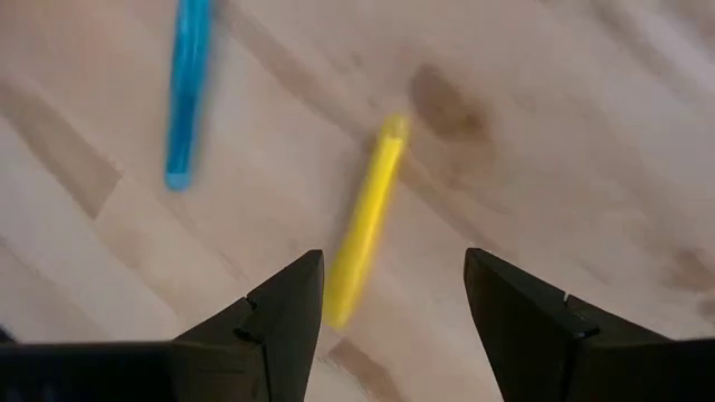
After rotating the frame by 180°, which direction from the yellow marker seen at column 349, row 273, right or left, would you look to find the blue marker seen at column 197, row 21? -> right
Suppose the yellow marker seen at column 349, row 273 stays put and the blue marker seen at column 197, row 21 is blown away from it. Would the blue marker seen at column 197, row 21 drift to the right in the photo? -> no
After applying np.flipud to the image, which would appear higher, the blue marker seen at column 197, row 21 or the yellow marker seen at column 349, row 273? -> the yellow marker
